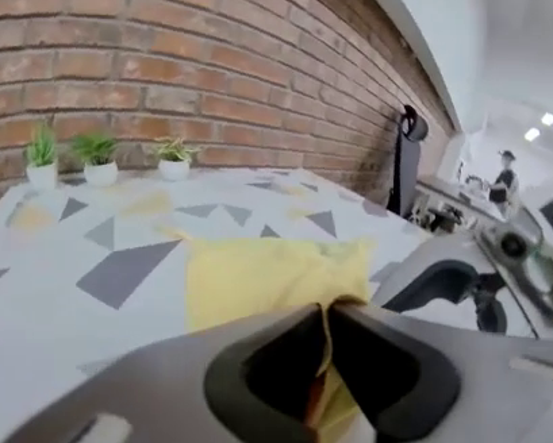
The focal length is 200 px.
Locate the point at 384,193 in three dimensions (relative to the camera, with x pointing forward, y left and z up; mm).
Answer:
(1254, -737, 186)

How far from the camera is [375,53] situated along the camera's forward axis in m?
0.59

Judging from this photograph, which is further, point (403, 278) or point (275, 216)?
point (275, 216)

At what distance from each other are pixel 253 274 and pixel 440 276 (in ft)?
0.60

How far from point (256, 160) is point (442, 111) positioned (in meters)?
1.88

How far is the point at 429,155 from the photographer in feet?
5.08

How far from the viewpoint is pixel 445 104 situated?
44.72 inches

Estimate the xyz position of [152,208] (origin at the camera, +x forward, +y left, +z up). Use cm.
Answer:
(30.4, 19.5, 1.7)

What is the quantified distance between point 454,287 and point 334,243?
0.20 m

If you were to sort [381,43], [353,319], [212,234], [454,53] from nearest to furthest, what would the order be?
[353,319]
[212,234]
[381,43]
[454,53]

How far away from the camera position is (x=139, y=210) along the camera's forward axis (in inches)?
11.56

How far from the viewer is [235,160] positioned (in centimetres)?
53.9

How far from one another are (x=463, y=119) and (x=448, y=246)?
2531mm

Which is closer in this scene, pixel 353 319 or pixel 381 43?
pixel 353 319

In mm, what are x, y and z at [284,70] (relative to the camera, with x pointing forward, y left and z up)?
(470, -8, 407)

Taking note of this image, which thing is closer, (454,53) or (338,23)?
(338,23)

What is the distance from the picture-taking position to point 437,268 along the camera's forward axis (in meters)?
0.12

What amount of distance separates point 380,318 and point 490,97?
10.571ft

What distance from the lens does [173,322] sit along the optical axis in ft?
0.53

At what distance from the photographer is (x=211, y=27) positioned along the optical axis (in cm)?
32.7

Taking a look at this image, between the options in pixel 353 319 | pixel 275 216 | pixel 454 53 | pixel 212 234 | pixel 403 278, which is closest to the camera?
pixel 353 319

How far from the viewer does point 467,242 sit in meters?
0.11

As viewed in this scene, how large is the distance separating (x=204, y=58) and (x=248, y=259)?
429 millimetres
